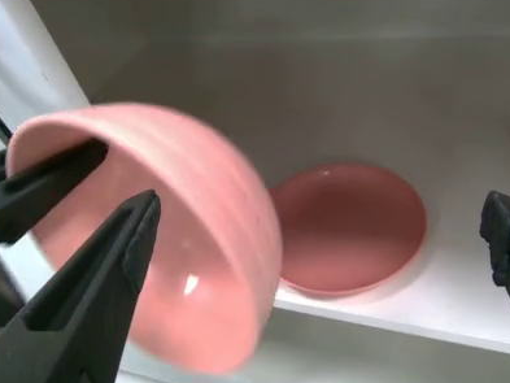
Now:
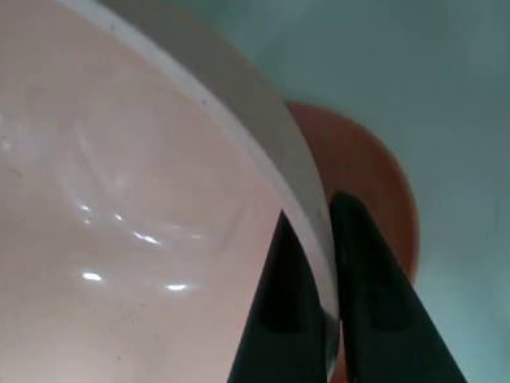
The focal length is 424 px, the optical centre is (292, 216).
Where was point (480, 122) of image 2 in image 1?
[462, 189]
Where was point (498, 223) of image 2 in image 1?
[461, 229]
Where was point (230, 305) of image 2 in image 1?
[354, 239]
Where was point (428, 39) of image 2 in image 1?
[447, 148]
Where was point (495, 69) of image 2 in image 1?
[473, 168]
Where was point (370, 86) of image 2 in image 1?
[417, 164]
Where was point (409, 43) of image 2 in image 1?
[438, 148]
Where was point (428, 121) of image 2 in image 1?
[441, 185]
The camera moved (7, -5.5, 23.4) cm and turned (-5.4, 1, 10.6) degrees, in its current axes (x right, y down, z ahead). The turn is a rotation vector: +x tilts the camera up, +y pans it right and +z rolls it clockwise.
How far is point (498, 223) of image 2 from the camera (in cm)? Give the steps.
In image 1: (461, 229)
Lens distortion: small
With the camera's turn undone = (461, 229) rotated by (5.4, -1, -10.6) degrees = (449, 159)
Disparity in y = 159 - 223 = -64 px
Pixels from centre = 159 - 216 = -57 px
Depth = (focal length · move down - pixels from centre · move ahead) / disparity = (424 · (-5.5) - (-57) · 23.4) / (-64) = (-2332 - (-1333.8)) / (-64) = -998.2 / (-64) = 15.6 cm
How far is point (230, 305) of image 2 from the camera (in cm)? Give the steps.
In image 1: (354, 239)
Lens distortion: small
With the camera's turn undone = (354, 239) rotated by (5.4, -1, -10.6) degrees = (346, 188)
Disparity in y = 188 - 305 = -117 px
Pixels from centre = 188 - 216 = -28 px
Depth = (focal length · move down - pixels from centre · move ahead) / disparity = (424 · (-5.5) - (-28) · 23.4) / (-117) = (-2332 - (-655.2)) / (-117) = -1676.8 / (-117) = 14.3 cm
